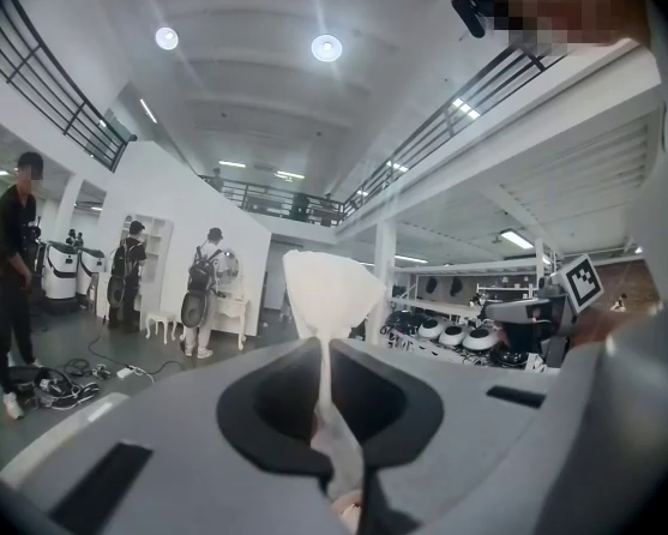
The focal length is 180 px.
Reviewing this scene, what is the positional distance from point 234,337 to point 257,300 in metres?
0.830

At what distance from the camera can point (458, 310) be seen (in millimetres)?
1536

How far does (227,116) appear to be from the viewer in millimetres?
3963

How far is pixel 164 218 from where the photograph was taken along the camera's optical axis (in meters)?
2.352

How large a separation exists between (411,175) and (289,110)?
452.5 cm

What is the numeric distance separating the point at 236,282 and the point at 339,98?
5.141 meters

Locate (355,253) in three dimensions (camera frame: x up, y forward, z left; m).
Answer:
(0.439, 5.742, -0.693)

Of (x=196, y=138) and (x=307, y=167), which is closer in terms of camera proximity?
(x=196, y=138)

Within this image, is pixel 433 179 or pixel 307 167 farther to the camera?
pixel 307 167

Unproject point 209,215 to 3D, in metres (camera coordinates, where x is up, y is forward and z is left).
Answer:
(0.913, 2.748, 2.242)

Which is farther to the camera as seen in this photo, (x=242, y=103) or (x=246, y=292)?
(x=242, y=103)

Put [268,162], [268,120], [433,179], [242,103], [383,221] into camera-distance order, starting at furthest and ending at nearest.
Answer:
[268,162], [268,120], [242,103], [383,221], [433,179]

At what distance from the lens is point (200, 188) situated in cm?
265.0

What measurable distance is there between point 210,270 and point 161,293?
1657 millimetres

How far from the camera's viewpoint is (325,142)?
17.324ft

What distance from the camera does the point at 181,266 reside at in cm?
258.7

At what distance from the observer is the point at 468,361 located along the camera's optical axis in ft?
4.260

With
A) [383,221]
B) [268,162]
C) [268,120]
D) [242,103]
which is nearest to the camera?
[383,221]

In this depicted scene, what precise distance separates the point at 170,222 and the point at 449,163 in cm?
423.7

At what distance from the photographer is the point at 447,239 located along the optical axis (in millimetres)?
3861

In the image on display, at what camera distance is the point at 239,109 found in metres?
3.787

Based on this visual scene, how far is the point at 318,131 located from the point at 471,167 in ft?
17.100

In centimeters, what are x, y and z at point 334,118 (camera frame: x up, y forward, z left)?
(435.1, 427.8, -4.5)
